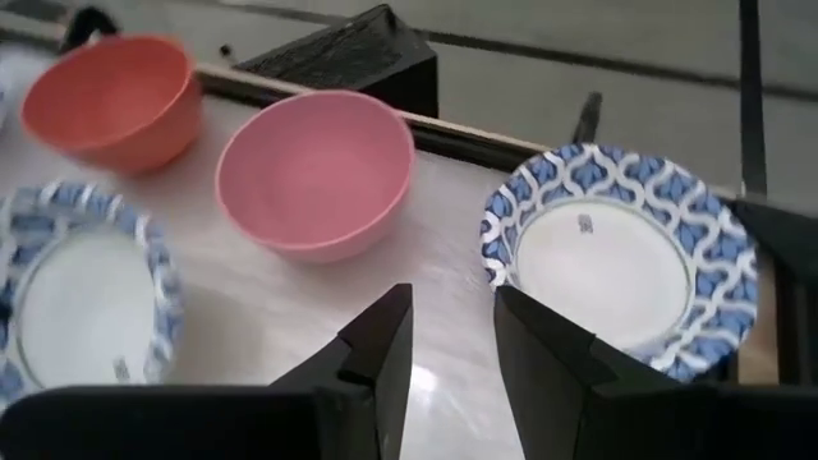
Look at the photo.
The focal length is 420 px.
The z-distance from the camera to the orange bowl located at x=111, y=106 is 430 mm.
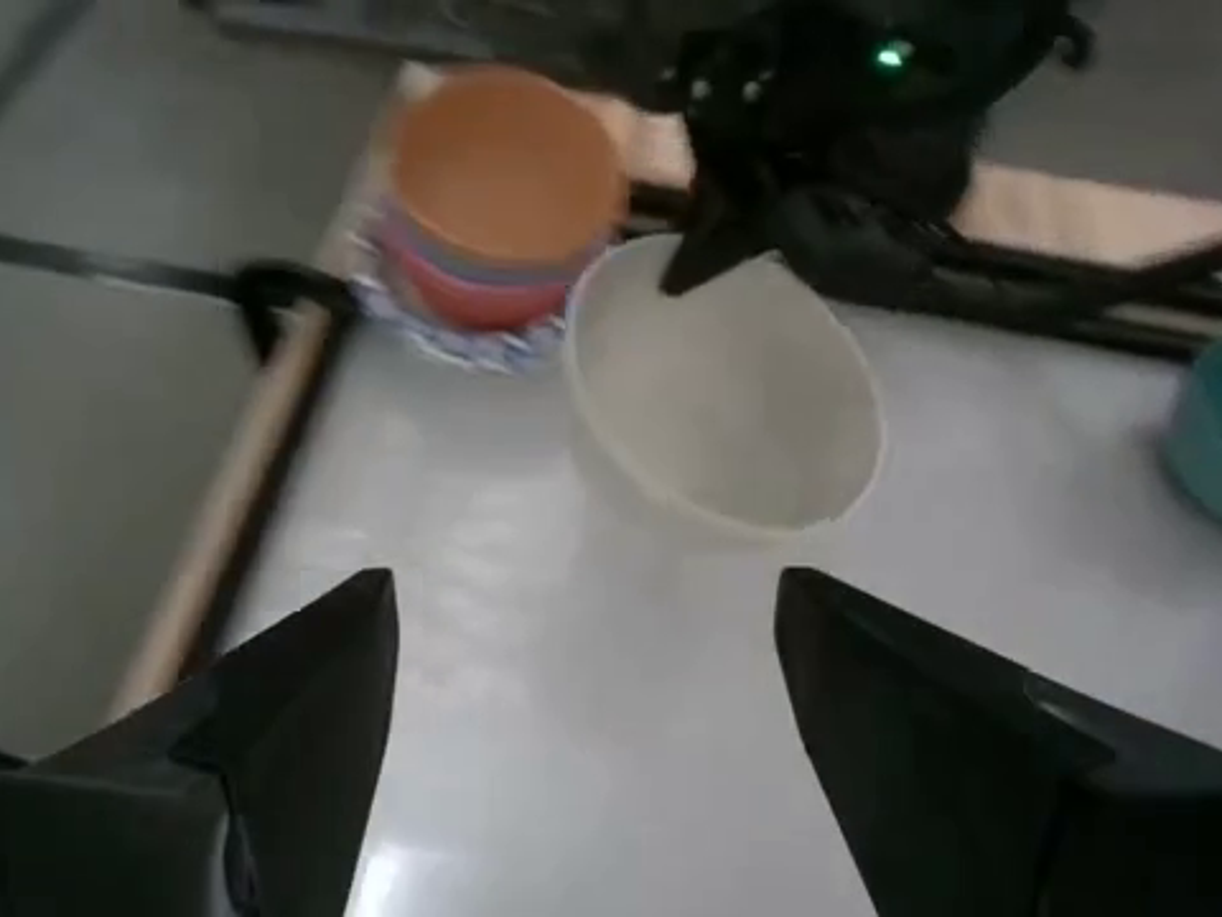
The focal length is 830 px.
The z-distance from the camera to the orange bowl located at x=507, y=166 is 505 mm.
